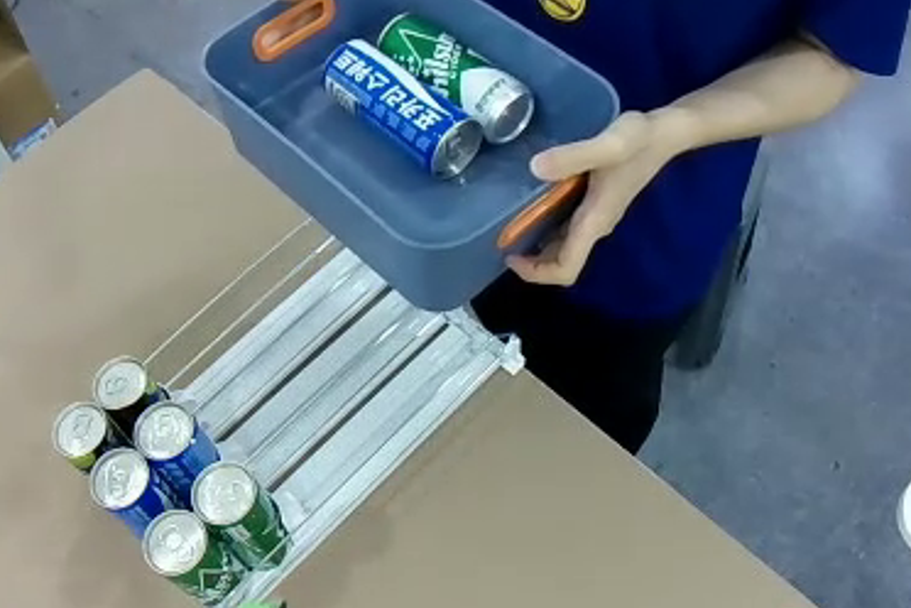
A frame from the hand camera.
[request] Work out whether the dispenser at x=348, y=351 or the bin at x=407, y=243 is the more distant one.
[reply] dispenser
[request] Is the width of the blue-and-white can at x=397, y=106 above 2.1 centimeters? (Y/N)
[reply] Y
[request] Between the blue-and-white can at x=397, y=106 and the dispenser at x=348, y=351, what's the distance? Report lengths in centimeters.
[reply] 30.2
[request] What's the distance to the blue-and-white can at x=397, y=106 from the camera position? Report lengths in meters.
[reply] 0.620
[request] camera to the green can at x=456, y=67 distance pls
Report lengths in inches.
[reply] 25.2
